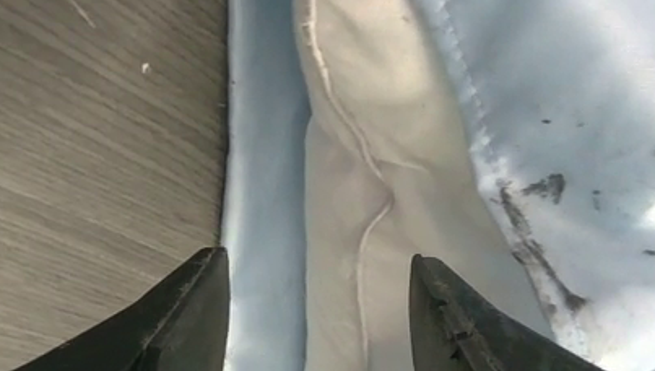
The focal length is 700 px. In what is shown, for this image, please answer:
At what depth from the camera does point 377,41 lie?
16.8cm

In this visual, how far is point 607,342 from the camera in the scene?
5.81 inches

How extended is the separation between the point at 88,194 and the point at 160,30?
0.196 feet

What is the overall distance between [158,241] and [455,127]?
0.136 metres

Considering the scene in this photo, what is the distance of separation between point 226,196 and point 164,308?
0.561 feet

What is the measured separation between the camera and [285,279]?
290 mm

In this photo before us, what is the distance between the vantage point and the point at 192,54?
24.4cm

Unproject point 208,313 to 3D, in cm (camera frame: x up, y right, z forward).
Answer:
(-2.3, -2.1, 12.5)

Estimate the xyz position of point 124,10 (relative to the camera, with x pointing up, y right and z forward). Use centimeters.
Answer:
(5.5, -6.4, 22.1)

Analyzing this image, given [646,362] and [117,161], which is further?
[117,161]

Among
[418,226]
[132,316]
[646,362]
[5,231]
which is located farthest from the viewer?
[5,231]

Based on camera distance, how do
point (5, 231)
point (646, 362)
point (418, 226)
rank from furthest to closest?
point (5, 231) > point (418, 226) > point (646, 362)

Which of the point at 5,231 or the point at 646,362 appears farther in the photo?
the point at 5,231

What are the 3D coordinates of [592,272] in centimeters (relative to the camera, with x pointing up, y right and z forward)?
(-1.9, 5.7, 15.2)

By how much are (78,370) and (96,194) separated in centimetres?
16.3

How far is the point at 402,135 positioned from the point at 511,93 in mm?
37

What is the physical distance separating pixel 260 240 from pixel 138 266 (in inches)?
1.99

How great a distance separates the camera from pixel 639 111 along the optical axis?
14.6 cm

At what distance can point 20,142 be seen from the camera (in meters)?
0.213

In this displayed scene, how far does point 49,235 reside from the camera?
9.04 inches

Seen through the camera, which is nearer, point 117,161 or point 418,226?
point 418,226

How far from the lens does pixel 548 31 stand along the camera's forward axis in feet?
0.497

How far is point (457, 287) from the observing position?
0.389 ft
